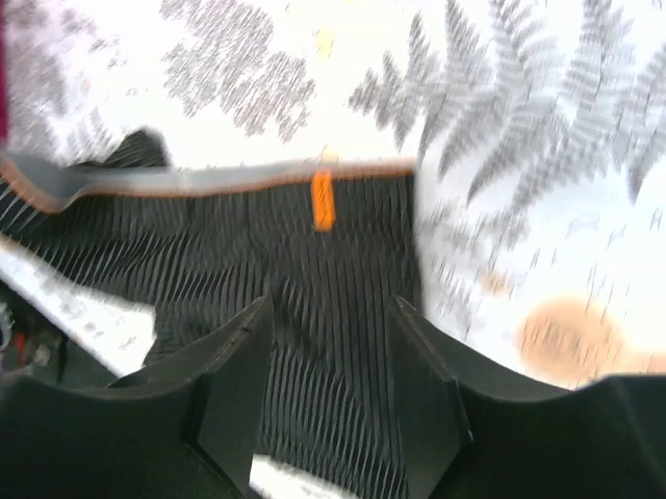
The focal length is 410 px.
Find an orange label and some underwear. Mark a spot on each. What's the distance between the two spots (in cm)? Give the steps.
Orange label: pixel (323, 181), depth: about 22.9 cm
Underwear: pixel (315, 241), depth: about 23.9 cm
Difference in the image plane: about 3.4 cm
Depth difference = 23.9 - 22.9 = 1.0 cm
Total distance = sqrt(difference in the image plane^2 + depth difference^2) = sqrt(3.4^2 + 1.0^2) = 3.5 cm
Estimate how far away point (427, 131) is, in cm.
20.0
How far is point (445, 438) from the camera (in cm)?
7.3
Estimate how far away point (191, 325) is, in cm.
27.9
